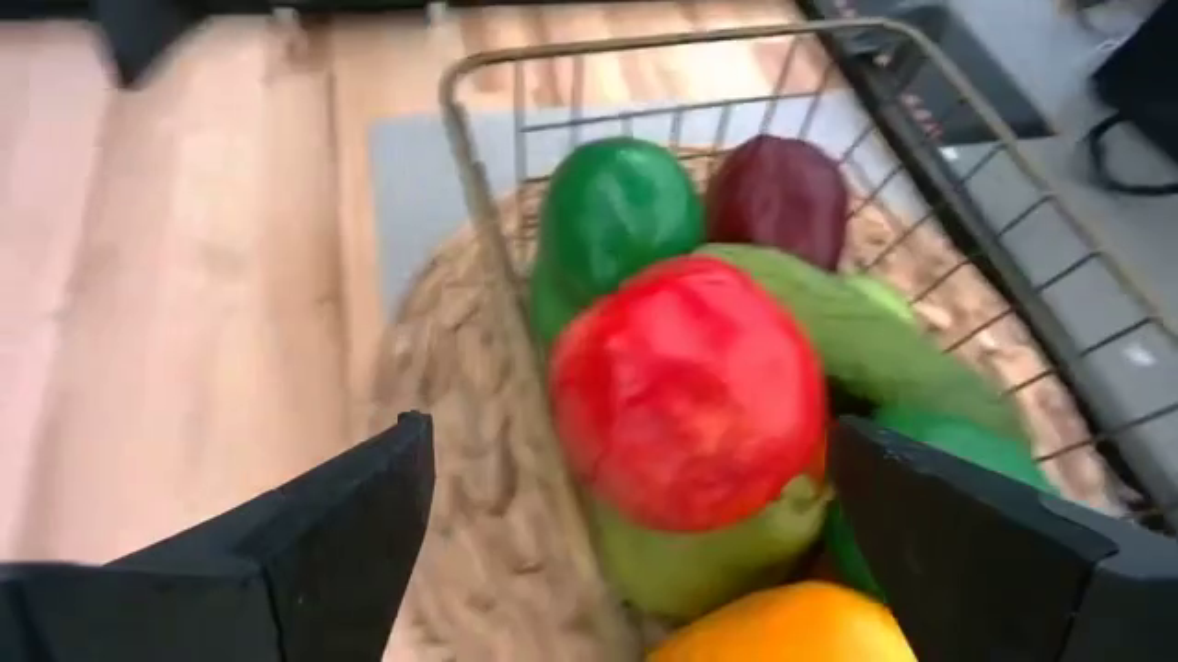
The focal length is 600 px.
- the red fruit near column 685, row 374 width: 7.6 centimetres
